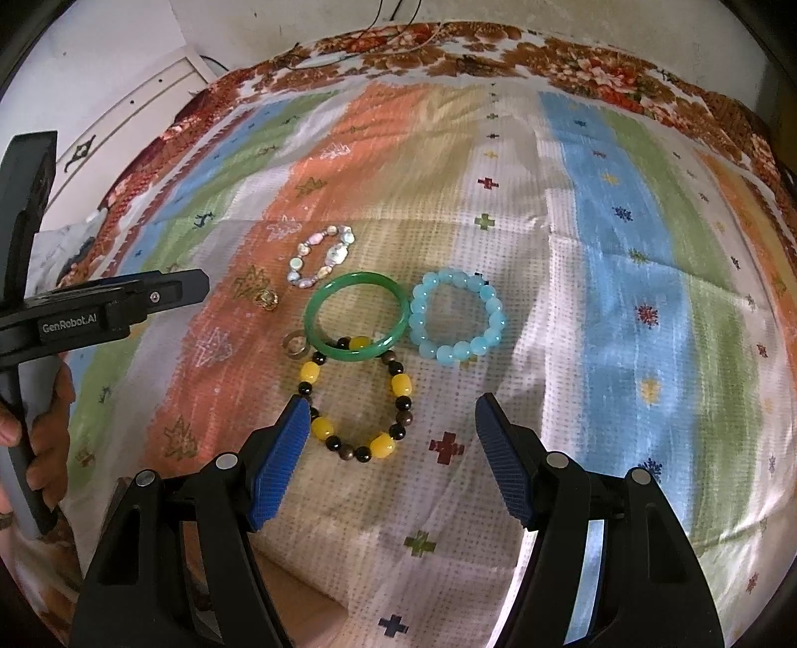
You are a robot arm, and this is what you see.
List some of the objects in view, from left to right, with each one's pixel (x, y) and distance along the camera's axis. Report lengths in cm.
- ring: [267, 299], 23.9 cm
- ring: [287, 342], 21.5 cm
- pearl bracelet: [336, 254], 24.3 cm
- light blue bead bracelet: [462, 351], 18.8 cm

